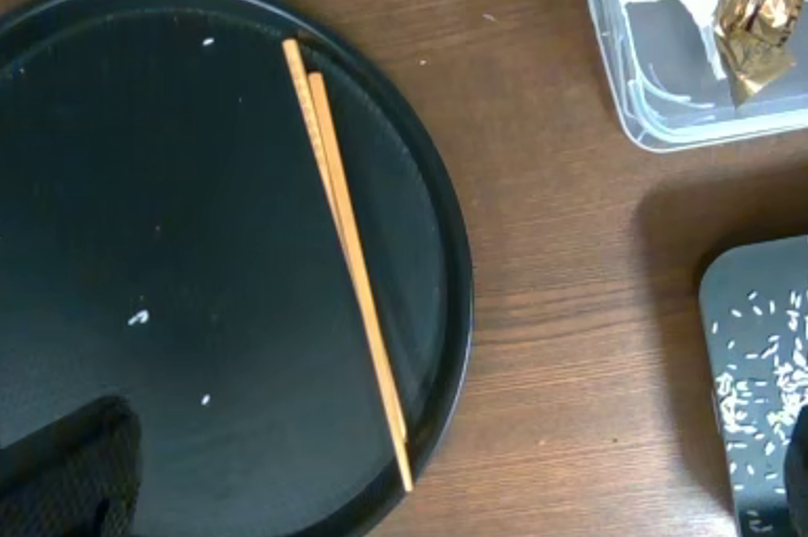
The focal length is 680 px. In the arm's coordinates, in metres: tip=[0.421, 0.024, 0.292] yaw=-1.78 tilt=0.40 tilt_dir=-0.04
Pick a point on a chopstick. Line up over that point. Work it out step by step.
Chopstick: at (309, 84)
Going straight down, the gripper lands at: (498, 230)
Error right in the picture ≈ -0.107 m
Error up in the picture ≈ 0.082 m
Picture right, in the arm's axes = (cos(yaw), sin(yaw)) = (cos(-1.78), sin(-1.78)) = (-0.208, -0.978)
Picture up, in the arm's axes = (-sin(yaw), cos(yaw)) = (0.978, -0.208)
Move = error right × picture right + error up × picture up = -0.107 × (-0.208, -0.978) + 0.082 × (0.978, -0.208) = (0.102, 0.088) m
New position = tip + move = (0.421, 0.024) + (0.102, 0.088) = (0.523, 0.112) m
Length of the move = √(0.102² + 0.088²) = 0.135 m
Lined up already (within 0.02 m)? 0.135 ≥ 0.02, so no
